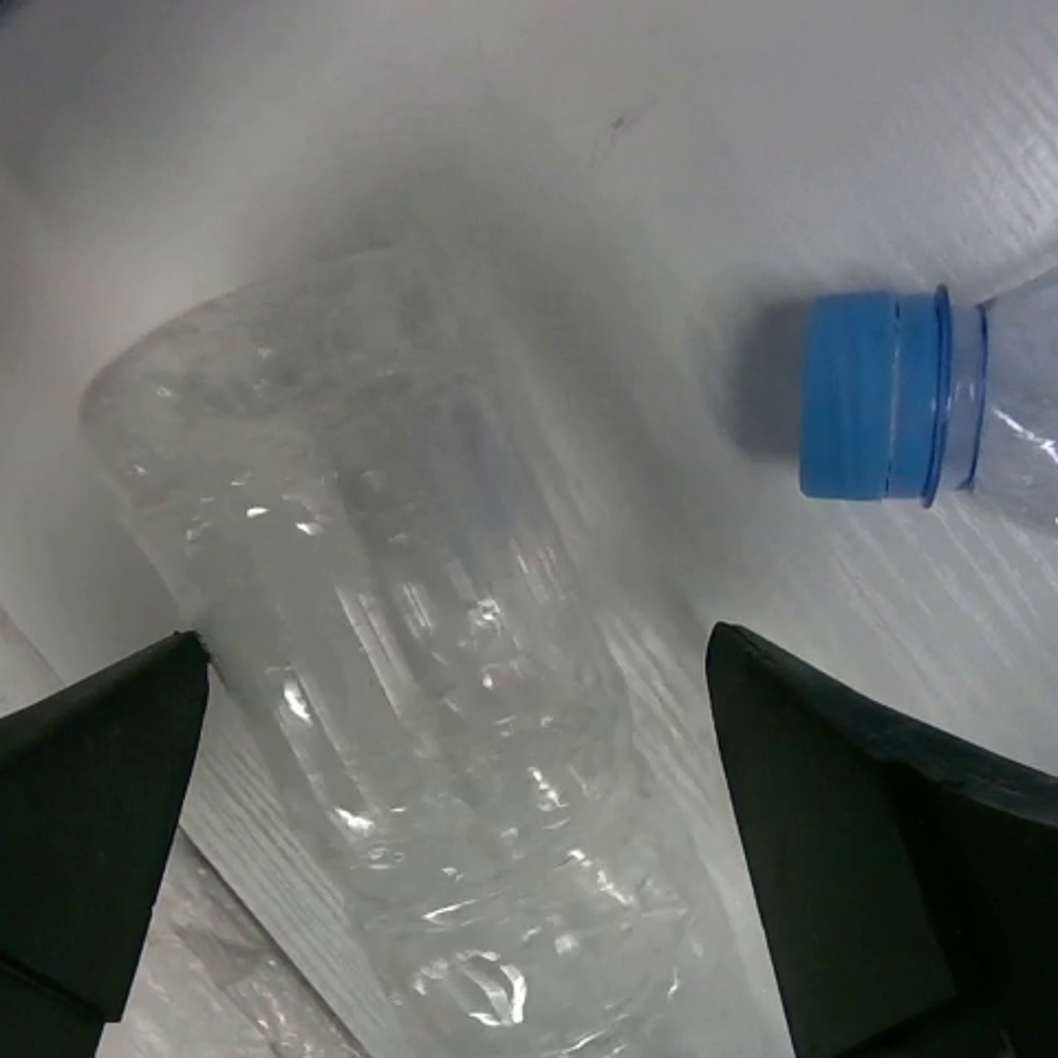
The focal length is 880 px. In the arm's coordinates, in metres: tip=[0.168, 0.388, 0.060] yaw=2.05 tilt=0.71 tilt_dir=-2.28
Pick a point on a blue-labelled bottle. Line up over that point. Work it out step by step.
Blue-labelled bottle: at (1039, 397)
Where the gripper would land: (511, 593)
Error right in the image ~ 0.090 m
Error up in the image ~ 0.041 m
Image right, in the arm's axes = (cos(yaw), sin(yaw)) = (cos(2.05), sin(2.05)) = (-0.461, 0.887)
Image up, in the arm's axes = (-sin(yaw), cos(yaw)) = (-0.887, -0.461)
Move = error right * image right + error up * image up = 0.090 * (-0.461, 0.887) + 0.041 * (-0.887, -0.461) = (-0.078, 0.061) m
New position = tip + move = (0.168, 0.388) + (-0.078, 0.061) = (0.090, 0.449) m
Length of the move = sqrt((-0.078)**2 + 0.061**2) = 0.099 m
Lined up to begin with (within 0.02 m)? 0.099 >= 0.02, so no
